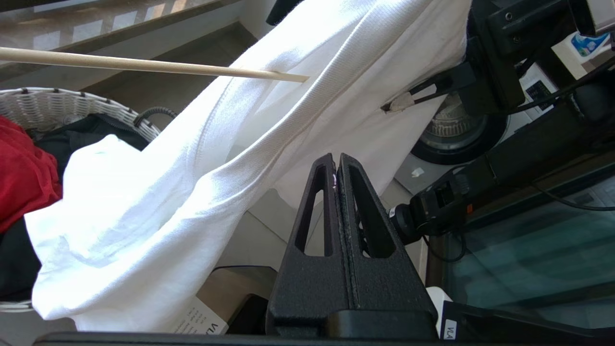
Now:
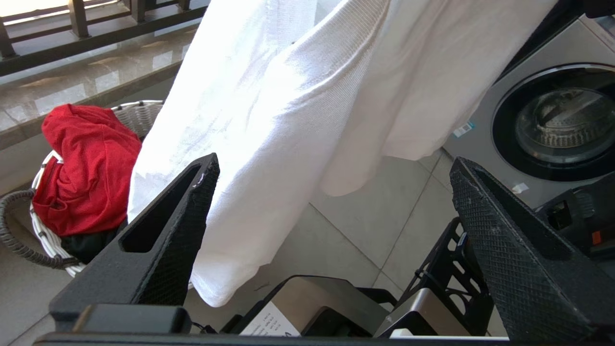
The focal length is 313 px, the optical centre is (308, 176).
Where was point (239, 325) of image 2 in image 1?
hidden
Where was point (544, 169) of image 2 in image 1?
[435, 155]
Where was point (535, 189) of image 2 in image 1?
[428, 172]
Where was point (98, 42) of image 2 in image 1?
out of view
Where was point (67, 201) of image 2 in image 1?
out of view
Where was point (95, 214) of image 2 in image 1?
out of view
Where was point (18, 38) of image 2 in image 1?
out of view
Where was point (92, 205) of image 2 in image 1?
out of view
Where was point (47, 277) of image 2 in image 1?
out of view
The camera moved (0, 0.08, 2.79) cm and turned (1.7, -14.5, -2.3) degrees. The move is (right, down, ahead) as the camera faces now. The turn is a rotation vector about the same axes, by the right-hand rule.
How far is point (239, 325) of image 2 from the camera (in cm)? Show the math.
Same point in image 1: hidden, so can't triangulate
Estimated depth ≈ 60.7 cm
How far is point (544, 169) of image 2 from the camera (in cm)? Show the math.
Same point in image 1: (435, 155)
Lens distortion: small
Without the rotation = (435, 155) rotated by (-1.7, 14.5, 2.3) degrees = (541, 169)
Shift in x = 541 - 544 = -3 px, too small to triangulate
Estimated depth ≈ 135.1 cm
